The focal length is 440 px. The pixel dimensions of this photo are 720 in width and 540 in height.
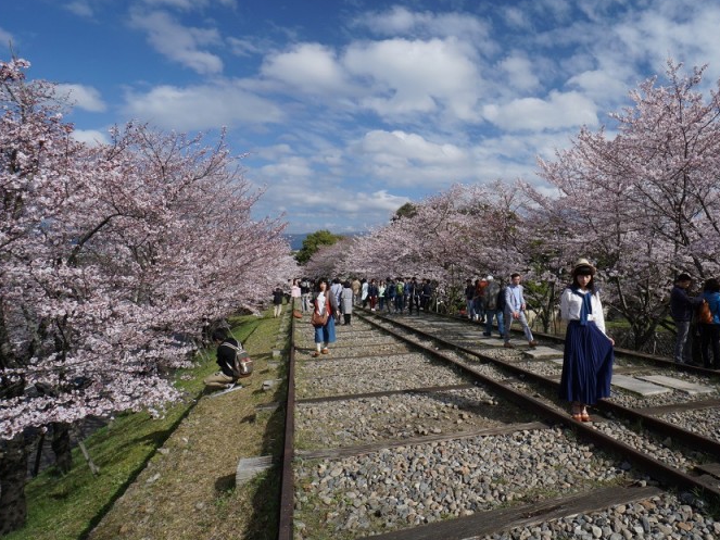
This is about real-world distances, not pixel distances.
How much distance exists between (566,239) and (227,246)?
1100cm

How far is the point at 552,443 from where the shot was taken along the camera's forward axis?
14.0 ft

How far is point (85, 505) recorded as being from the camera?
5.96 metres

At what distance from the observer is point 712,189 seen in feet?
32.4

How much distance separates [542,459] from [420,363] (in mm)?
4660

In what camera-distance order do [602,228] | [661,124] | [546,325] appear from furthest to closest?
[546,325] > [602,228] > [661,124]

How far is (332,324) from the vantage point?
1092cm

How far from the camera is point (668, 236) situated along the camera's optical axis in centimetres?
962

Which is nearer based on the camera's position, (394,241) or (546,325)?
(546,325)

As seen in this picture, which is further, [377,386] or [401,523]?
[377,386]

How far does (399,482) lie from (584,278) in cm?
306

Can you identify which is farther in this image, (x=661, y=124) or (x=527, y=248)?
(x=527, y=248)

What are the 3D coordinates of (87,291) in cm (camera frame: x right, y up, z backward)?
(-464, -38, -780)

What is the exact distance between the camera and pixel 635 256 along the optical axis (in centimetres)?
1087

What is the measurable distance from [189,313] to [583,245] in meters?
10.6

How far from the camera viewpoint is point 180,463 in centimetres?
510

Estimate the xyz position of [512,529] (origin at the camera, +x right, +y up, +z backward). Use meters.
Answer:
(1.06, -1.80, -2.94)

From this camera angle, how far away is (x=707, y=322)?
23.8ft

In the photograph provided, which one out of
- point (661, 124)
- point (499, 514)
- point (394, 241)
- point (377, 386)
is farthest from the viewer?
point (394, 241)

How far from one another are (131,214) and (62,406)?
3.73 metres

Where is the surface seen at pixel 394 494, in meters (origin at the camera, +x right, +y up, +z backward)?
(0.29, -1.86, -3.57)

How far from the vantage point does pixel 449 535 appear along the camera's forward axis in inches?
114

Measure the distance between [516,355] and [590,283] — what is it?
427 cm
